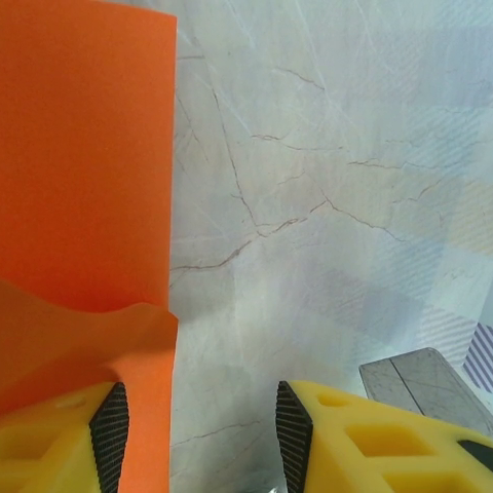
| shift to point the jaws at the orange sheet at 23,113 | Left: 28 millimeters and up: 64 millimeters. |
